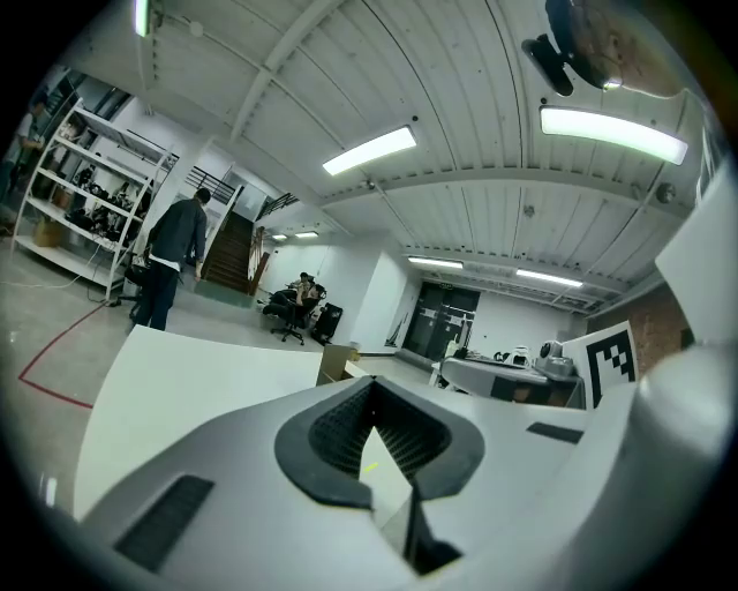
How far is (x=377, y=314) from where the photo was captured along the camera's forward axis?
13.035 ft

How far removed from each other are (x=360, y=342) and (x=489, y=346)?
340.1 centimetres

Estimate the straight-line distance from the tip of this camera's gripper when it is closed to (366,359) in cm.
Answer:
387.4

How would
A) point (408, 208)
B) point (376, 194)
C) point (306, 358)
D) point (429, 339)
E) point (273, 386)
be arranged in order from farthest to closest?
1. point (429, 339)
2. point (408, 208)
3. point (376, 194)
4. point (306, 358)
5. point (273, 386)

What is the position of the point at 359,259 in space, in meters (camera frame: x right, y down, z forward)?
(-0.253, -0.766, 3.925)

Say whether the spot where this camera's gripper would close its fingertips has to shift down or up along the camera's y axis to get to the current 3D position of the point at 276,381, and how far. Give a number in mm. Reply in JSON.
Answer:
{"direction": "down", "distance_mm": 201}

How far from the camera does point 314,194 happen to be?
3.094 m

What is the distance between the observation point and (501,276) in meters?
3.542

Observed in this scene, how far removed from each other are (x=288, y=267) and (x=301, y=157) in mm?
3694

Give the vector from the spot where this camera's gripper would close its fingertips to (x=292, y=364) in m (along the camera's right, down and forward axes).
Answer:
(-0.288, 0.205, 0.460)

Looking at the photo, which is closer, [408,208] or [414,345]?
[408,208]

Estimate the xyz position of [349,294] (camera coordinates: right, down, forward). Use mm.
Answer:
(-442, 51, 3764)

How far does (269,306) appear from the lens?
2859 mm

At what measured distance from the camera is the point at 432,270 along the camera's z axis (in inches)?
187.24

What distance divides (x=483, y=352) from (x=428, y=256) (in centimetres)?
296.5

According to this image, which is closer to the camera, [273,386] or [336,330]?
[273,386]

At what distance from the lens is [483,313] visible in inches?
169.27

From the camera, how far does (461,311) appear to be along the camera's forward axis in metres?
4.651

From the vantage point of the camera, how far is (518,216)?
185.1 centimetres

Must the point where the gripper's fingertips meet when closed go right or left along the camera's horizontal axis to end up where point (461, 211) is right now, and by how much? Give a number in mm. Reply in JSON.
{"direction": "right", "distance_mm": 1366}

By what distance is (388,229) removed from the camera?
364.2cm

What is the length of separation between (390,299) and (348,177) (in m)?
2.796

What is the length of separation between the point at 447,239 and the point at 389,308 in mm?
2090

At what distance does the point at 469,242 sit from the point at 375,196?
1.943 m

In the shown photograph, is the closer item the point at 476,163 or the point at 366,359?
the point at 476,163

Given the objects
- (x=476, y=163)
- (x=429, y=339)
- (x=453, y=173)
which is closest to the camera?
(x=476, y=163)

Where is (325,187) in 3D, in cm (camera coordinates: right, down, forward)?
(-81.3, -192.1, 285.3)
